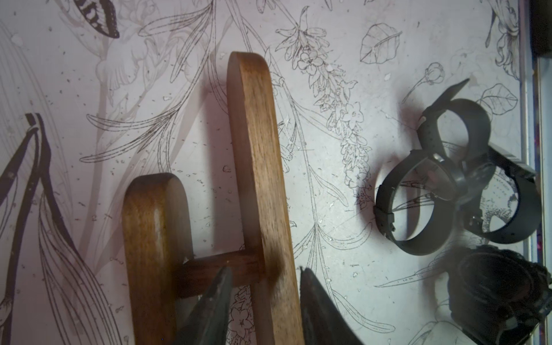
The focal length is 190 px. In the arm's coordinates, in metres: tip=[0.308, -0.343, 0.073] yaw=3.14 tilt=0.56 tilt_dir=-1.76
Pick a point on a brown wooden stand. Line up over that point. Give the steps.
Brown wooden stand: pixel (156, 218)
Going straight down, the gripper lands at: (264, 267)
Offset right in the picture ~ -0.057 m
Offset up in the picture ~ 0.026 m
Picture right, in the arm's axes = (cos(yaw), sin(yaw)) = (cos(3.14), sin(3.14)) = (-1.000, 0.002)
Picture up, in the arm's axes = (-sin(yaw), cos(yaw)) = (-0.002, -1.000)
Move = offset right * picture right + offset up * picture up = -0.057 * (-1.000, 0.002) + 0.026 * (-0.002, -1.000) = (0.057, -0.026) m
Goal = tip + move = (0.308, -0.343) + (0.057, -0.026) = (0.365, -0.369) m
Length of the move = sqrt(0.057**2 + (-0.026)**2) = 0.063 m
Lined up to begin with (within 0.02 m)? 0.063 >= 0.02, so no
